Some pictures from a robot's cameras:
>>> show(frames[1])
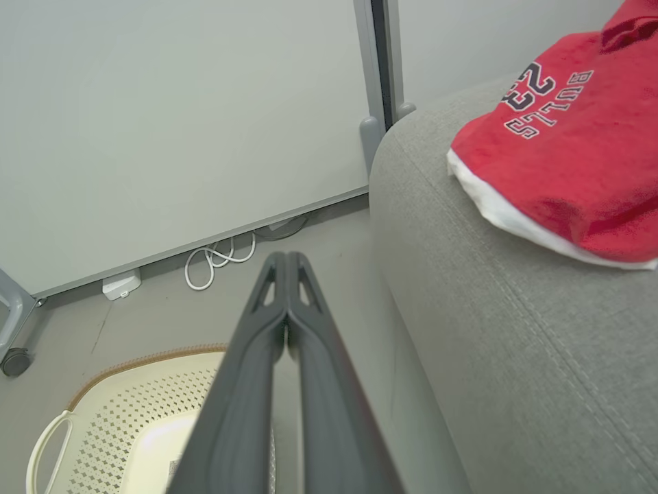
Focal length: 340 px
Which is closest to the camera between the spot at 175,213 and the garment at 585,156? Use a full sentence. The nearer to the camera, of the spot at 175,213 and the garment at 585,156, is the garment at 585,156.
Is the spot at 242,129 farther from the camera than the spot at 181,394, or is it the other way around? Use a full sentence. Of the spot at 242,129 and the spot at 181,394, the camera is farther from the spot at 242,129.
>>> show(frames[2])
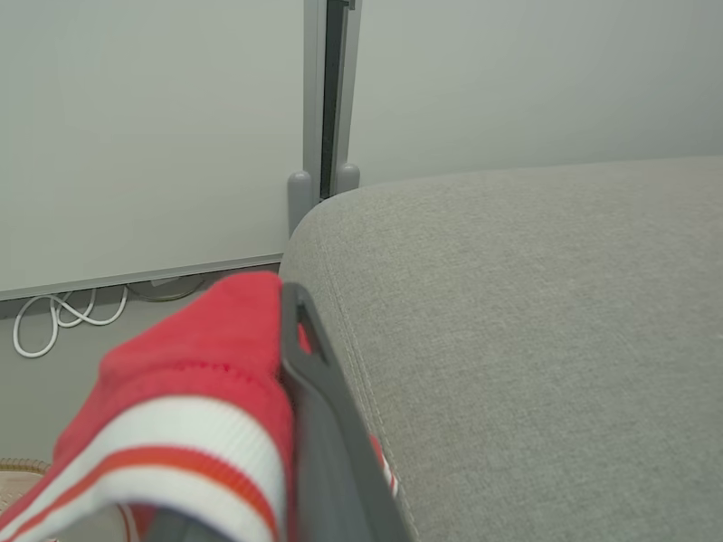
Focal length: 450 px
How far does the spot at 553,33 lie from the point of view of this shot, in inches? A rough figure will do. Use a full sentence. The distance between the lens and the spot at 553,33 is 27 inches.
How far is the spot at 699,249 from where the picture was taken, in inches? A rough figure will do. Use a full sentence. The photo places the spot at 699,249 at a depth of 15 inches.
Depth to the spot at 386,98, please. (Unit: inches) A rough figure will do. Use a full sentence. The spot at 386,98 appears at a camera distance of 27 inches.
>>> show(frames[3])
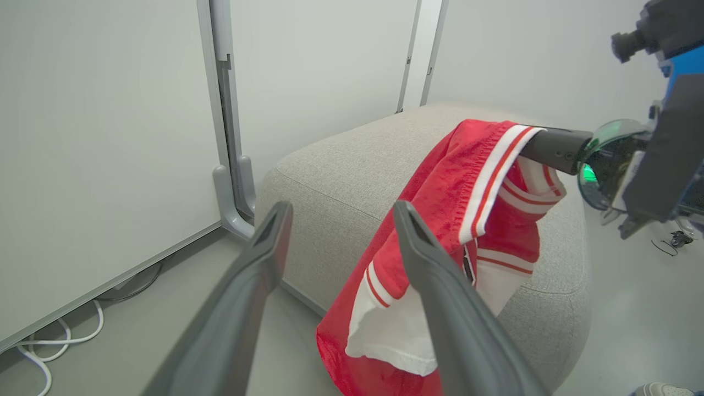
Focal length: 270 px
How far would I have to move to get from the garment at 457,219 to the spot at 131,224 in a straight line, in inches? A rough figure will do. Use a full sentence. distance from the garment at 457,219 to the spot at 131,224 is roughly 26 inches
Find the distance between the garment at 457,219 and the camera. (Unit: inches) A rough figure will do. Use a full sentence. Looking through the camera, the garment at 457,219 is about 7 inches away.
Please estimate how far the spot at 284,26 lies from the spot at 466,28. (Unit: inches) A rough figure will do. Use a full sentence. Between the spot at 284,26 and the spot at 466,28, the distance is 36 inches.
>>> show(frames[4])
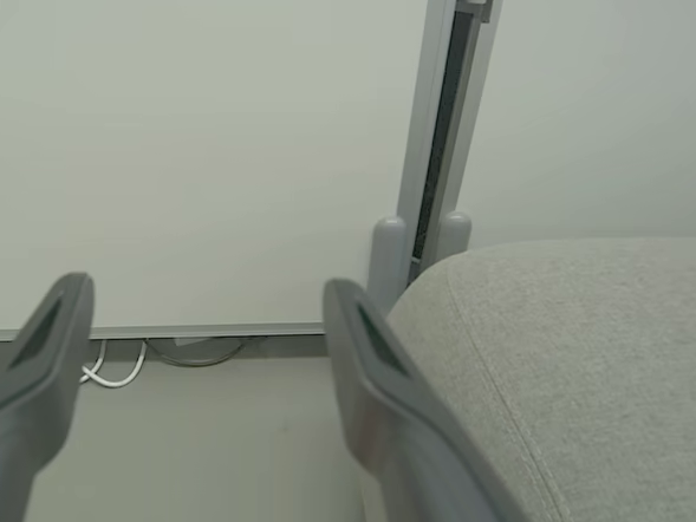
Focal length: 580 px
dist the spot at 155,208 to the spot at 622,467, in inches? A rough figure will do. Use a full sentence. The distance of the spot at 155,208 from the spot at 622,467 is about 21 inches.
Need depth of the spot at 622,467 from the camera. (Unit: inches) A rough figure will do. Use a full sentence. The camera is separated from the spot at 622,467 by 12 inches.
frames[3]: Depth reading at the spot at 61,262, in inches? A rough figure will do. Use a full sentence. From the lens, the spot at 61,262 is about 18 inches away.
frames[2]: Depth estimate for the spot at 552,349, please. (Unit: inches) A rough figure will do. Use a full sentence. The spot at 552,349 has a depth from the camera of 11 inches.
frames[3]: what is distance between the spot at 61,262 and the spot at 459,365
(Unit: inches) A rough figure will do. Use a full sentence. Taking depth into account, the spot at 61,262 and the spot at 459,365 are 27 inches apart.
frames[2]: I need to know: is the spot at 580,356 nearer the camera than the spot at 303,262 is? yes
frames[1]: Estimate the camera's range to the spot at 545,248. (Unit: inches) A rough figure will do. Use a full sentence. The camera is separated from the spot at 545,248 by 9 inches.
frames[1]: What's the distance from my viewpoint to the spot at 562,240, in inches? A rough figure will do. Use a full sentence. Measured from the camera, the spot at 562,240 is 8 inches away.
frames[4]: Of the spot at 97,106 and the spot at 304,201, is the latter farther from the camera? yes
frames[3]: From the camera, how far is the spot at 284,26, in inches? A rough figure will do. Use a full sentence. The range from the camera to the spot at 284,26 is 28 inches.
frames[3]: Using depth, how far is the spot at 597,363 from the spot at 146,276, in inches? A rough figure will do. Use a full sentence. Between the spot at 597,363 and the spot at 146,276, the distance is 42 inches.
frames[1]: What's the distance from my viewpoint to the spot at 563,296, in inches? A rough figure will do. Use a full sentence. The spot at 563,296 lies at roughly 8 inches from the camera.
